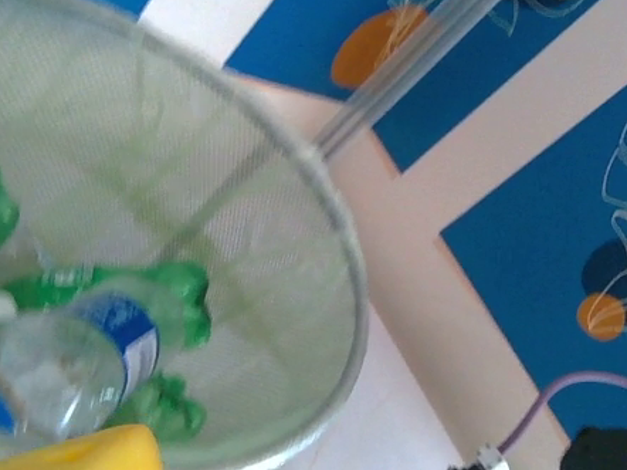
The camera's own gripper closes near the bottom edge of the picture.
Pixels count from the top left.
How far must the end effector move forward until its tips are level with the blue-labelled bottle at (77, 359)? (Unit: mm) 118 mm
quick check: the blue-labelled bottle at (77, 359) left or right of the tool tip Left
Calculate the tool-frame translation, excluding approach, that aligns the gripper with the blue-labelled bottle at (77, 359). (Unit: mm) Left 136 mm, then down 72 mm
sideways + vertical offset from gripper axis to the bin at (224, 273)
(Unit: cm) Left 12.2 cm, then down 11.4 cm
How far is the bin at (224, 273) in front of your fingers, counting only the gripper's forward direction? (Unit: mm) 272 mm
